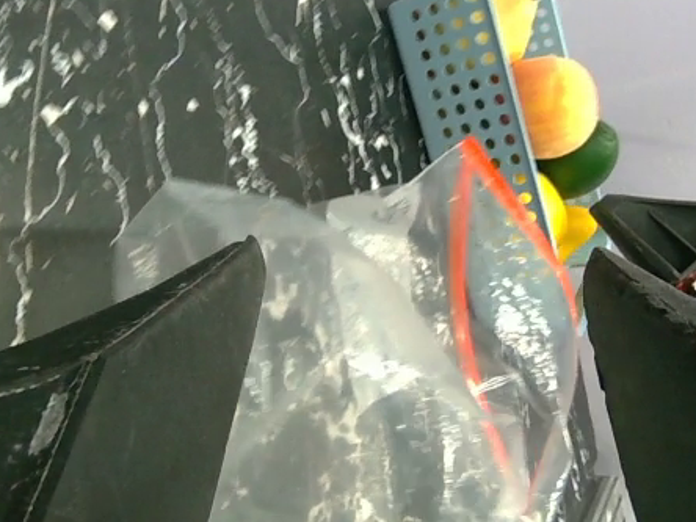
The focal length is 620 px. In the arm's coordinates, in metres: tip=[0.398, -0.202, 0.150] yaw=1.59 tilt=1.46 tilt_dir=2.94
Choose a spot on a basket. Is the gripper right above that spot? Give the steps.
Basket: pixel (461, 68)
Spot straight below the gripper: (63, 316)
Offset right in the picture ≈ 0.201 m
Offset up in the picture ≈ 0.215 m
Picture right, in the arm's axes = (cos(yaw), sin(yaw)) = (cos(1.59), sin(1.59)) = (-0.019, 1.000)
Picture up, in the arm's axes = (-sin(yaw), cos(yaw)) = (-1.000, -0.019)
Move = offset right × picture right + offset up × picture up = 0.201 × (-0.019, 1.000) + 0.215 × (-1.000, -0.019) = (-0.219, 0.197) m
New position = tip + move = (0.398, -0.202) + (-0.219, 0.197) = (0.179, -0.005) m
Distance to move = √((-0.219)² + 0.197²) = 0.295 m
Lined up (within 0.02 m)? 0.295 ≥ 0.02, so no
